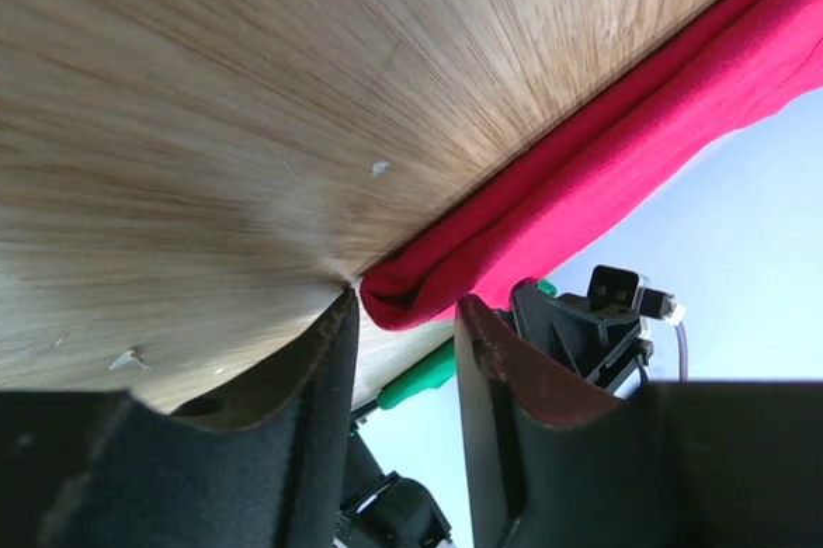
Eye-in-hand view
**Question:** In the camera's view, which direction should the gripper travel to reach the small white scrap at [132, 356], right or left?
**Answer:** Left

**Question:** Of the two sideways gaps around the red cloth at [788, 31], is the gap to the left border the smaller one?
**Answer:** No

